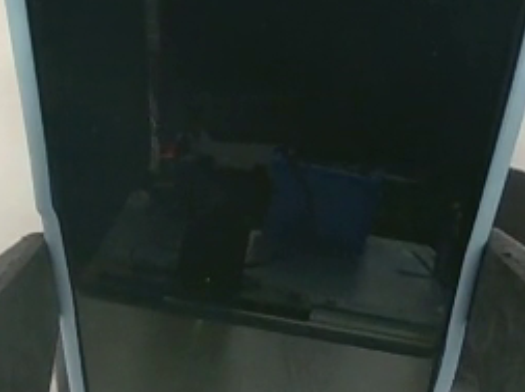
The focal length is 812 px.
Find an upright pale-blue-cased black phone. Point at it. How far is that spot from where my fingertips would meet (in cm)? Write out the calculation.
Where the fingertips would meet: at (266, 253), depth ≈ 14.9 cm
Upright pale-blue-cased black phone: at (272, 127), depth ≈ 12.1 cm
Forward = object depth - fingertip depth = 12.1 - 14.9 = -2.8 cm
Right of the fingertips ≈ 0.1 cm
Down from the fingertips ≈ -2.2 cm
Distance = √(forward² + right² + down²) = √((-2.8)² + 0.1² + (-2.2)²) = 3.6 cm
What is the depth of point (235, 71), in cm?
11.6
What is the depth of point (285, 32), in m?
0.112
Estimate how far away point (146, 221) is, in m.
0.132
